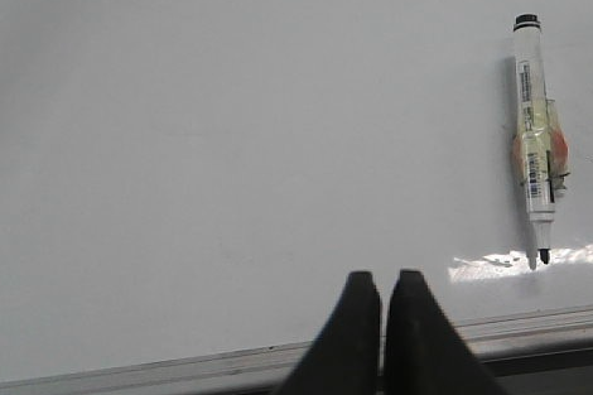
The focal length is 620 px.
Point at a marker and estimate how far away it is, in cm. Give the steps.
Pixel: (533, 131)
Edges: (528, 14), (541, 258)
Apparent size = √((541 - 528)² + (258 - 14)²) = 244 px
Actual size ≈ 13.4 cm
Distance from the camera = focal length × actual size / apparent size = 620 × 13.4 / 244 = 34.0 cm
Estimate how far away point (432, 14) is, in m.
0.384
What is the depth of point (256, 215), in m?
0.350
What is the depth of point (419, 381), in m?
0.078
